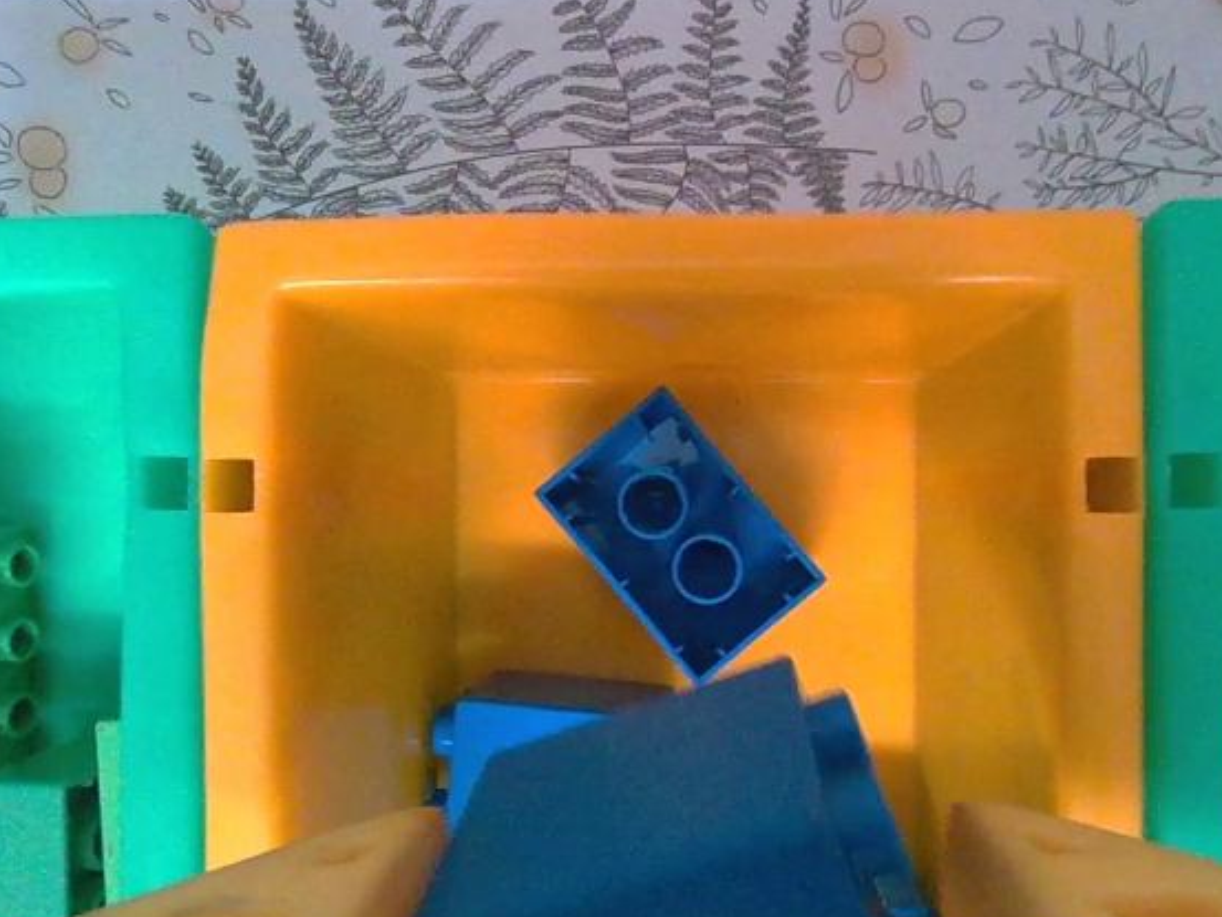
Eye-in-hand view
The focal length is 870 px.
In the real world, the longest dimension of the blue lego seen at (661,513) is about 47 millimetres.
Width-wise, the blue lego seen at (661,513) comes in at 31 millimetres.
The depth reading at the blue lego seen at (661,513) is 167 millimetres.
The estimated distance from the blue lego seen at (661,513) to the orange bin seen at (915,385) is 60 millimetres.
